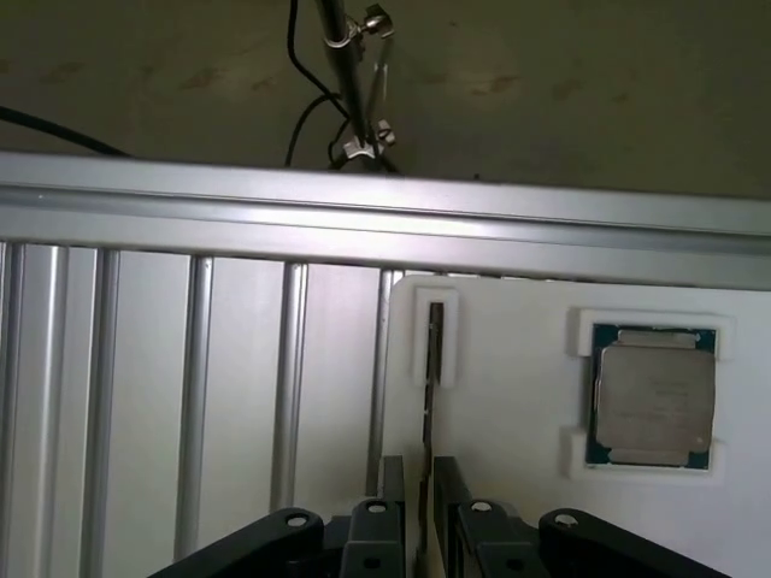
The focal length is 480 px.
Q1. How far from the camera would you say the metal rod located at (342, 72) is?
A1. 413mm

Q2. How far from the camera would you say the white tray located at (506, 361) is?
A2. 186mm

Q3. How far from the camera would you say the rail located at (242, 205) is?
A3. 196mm

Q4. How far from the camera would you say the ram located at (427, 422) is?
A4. 185mm

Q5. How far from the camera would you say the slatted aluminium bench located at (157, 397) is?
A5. 194mm

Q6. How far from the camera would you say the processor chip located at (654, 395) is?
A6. 171mm

